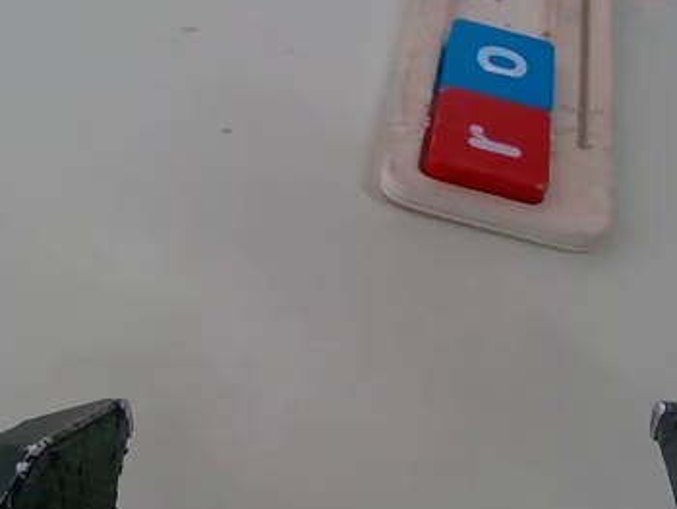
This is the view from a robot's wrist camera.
### I need to know whether the red block at (486, 144) is narrow enough for fingers that open to 2 in. Is it? (Y/N)
Y

### To get to the red block at (486, 144), what vertical direction in the photo does the blue tile at (500, 62) need to move in?
down

